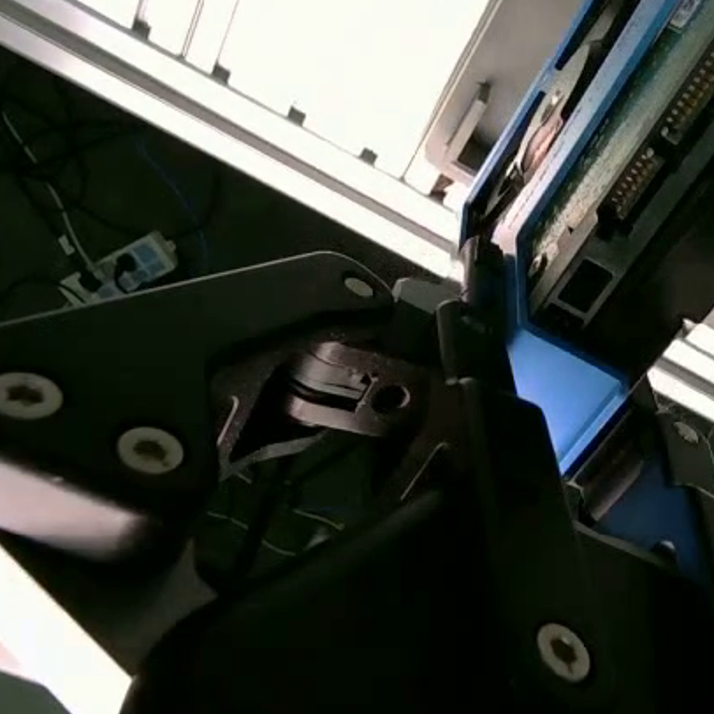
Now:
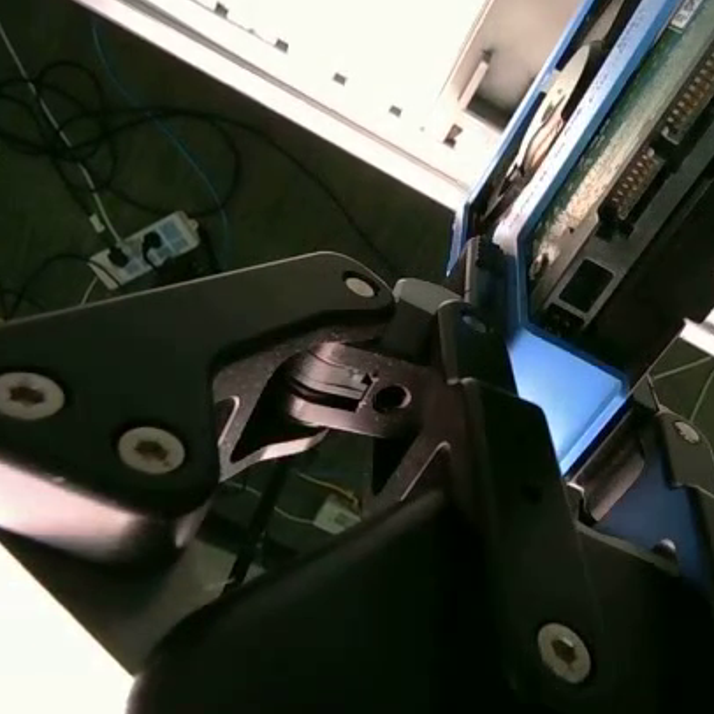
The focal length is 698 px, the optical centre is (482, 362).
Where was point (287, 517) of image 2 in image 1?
[275, 550]
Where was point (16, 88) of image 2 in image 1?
out of view
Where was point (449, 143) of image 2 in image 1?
[436, 196]
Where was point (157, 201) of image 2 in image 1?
[131, 221]
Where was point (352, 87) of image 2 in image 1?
[312, 127]
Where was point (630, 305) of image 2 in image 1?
moved
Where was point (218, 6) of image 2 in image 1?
[137, 24]
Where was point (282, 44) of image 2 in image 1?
[221, 74]
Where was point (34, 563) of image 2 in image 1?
on the gripper
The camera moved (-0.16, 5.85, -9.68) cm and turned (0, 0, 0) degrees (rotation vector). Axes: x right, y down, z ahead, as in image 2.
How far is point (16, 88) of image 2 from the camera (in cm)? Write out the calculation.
In image 1: out of view, so can't triangulate
Depth by eye ≈ 124.7 cm
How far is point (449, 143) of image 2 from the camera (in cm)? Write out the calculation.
In image 1: (436, 196)
Lens distortion: small
With the camera's turn undone = (436, 196) rotated by (0, 0, 0) degrees = (436, 196)
Parallax in y = 196 - 143 = 53 px
Pixels from centre = 196 - 362 = -166 px
Depth = (focal length * move down - pixels from centre * move ahead) / parallax = (698 * 5.85 - (-166) * (-9.68)) / 53 = (4083.3 - 1606.88) / 53 = 2476.42 / 53 = 46.7 cm
